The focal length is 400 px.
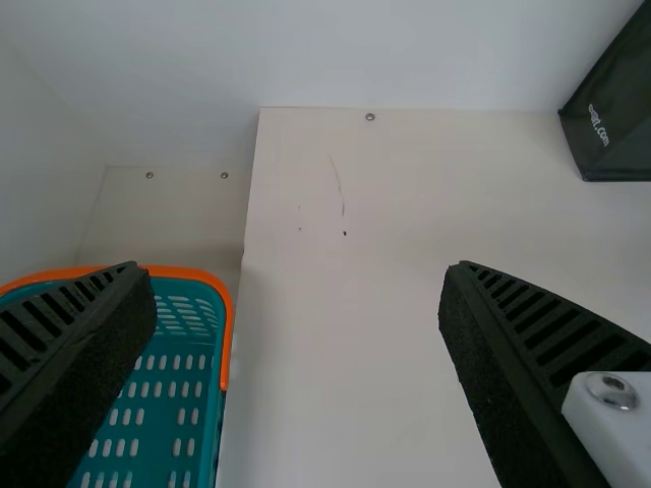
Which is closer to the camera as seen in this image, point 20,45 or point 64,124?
point 20,45

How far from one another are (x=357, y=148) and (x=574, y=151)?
0.31 m

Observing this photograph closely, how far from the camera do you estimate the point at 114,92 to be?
58.4 centimetres

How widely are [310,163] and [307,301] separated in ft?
0.67

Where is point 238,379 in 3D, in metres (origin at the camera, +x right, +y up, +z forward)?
(-0.093, -0.151, 0.422)

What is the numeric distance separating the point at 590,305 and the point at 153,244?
636 millimetres

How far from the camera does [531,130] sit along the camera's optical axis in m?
0.59

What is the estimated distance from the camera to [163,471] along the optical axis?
48.9 centimetres

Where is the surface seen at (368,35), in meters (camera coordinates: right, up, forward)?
(0.055, 0.260, 0.507)

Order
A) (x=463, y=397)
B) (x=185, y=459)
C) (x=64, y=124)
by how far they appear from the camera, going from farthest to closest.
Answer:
(x=64, y=124) → (x=185, y=459) → (x=463, y=397)

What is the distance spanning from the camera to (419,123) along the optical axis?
1.962ft

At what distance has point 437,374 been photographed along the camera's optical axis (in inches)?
16.79

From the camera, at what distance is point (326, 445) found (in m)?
0.39

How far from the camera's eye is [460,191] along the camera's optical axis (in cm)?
54.0

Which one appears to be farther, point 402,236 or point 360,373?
point 402,236

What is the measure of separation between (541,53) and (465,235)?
0.27 m

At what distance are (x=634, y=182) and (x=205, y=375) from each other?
2.148ft

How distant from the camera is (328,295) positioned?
468 millimetres

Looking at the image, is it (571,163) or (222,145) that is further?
(222,145)

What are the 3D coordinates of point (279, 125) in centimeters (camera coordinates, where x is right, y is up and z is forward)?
(-6.9, 16.8, 59.3)

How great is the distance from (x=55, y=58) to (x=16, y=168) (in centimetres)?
15.8

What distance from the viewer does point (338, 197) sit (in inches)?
20.97

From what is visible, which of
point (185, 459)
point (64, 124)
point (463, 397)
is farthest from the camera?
point (64, 124)
